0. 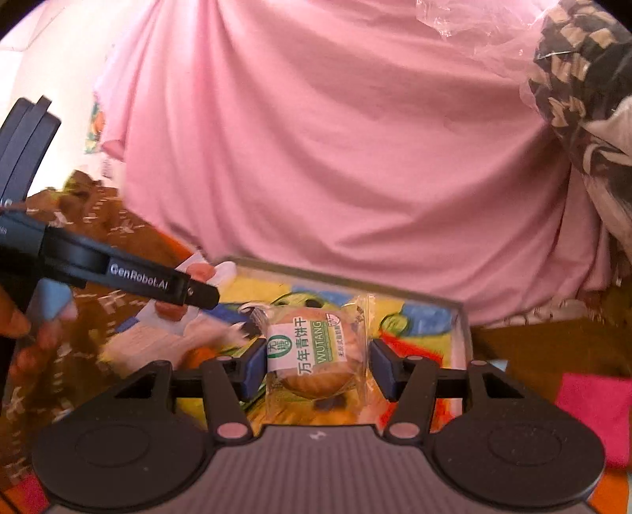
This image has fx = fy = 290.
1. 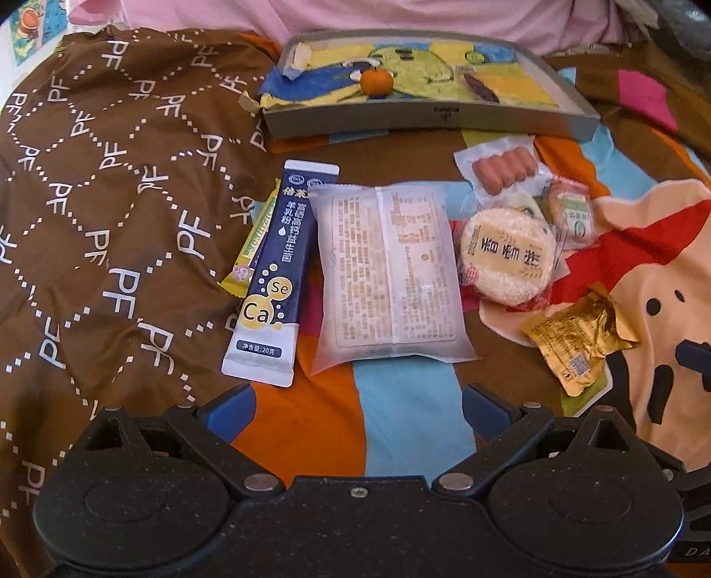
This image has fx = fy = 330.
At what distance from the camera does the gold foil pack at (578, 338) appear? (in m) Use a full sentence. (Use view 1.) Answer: Looking through the camera, the gold foil pack at (578, 338) is about 0.185 m away.
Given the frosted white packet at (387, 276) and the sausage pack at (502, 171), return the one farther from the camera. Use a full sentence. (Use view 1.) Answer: Of the frosted white packet at (387, 276) and the sausage pack at (502, 171), the one sitting further away is the sausage pack.
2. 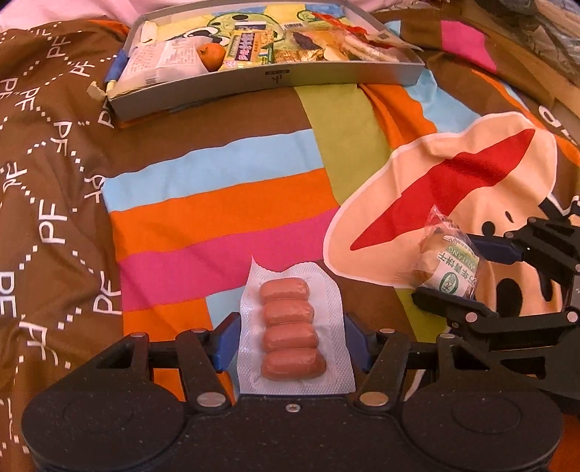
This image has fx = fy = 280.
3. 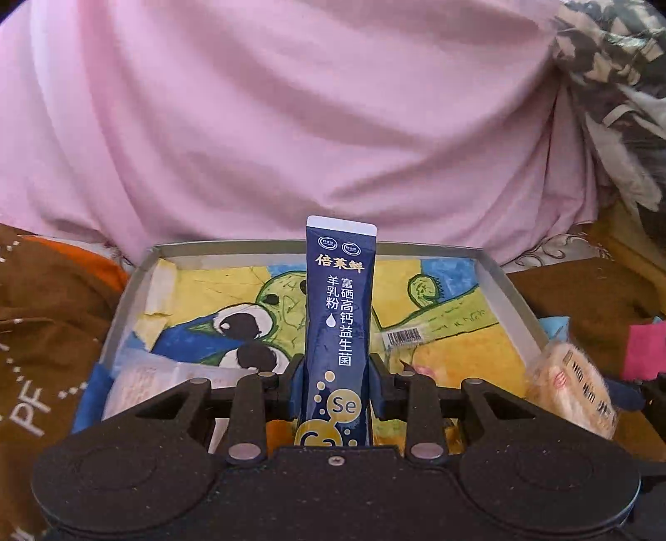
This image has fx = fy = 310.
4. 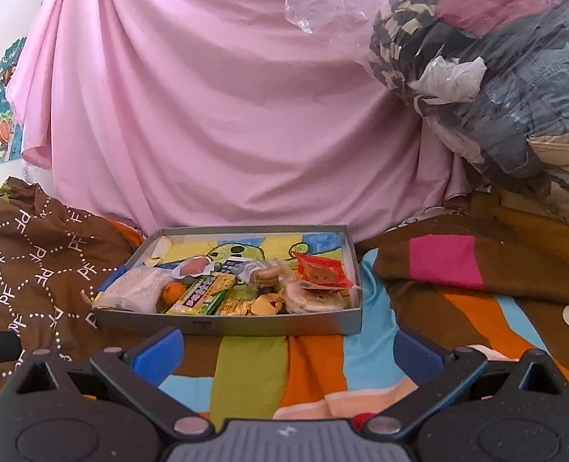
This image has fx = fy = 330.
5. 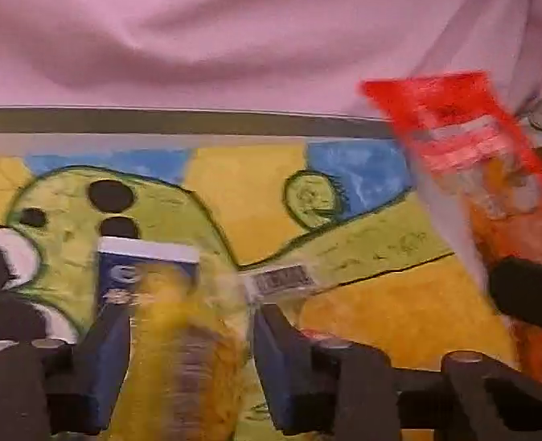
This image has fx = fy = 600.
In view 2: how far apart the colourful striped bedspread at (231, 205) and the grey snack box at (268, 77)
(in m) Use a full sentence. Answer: The colourful striped bedspread at (231, 205) and the grey snack box at (268, 77) are 0.138 m apart.
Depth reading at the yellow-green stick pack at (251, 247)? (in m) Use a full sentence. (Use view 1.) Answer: From the lens, the yellow-green stick pack at (251, 247) is about 0.231 m away.
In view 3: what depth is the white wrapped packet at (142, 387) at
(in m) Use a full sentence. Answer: The z-distance from the camera to the white wrapped packet at (142, 387) is 0.164 m.
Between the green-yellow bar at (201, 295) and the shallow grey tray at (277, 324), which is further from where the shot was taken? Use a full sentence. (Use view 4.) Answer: Out of the shallow grey tray at (277, 324) and the green-yellow bar at (201, 295), the one further from the camera is the green-yellow bar.
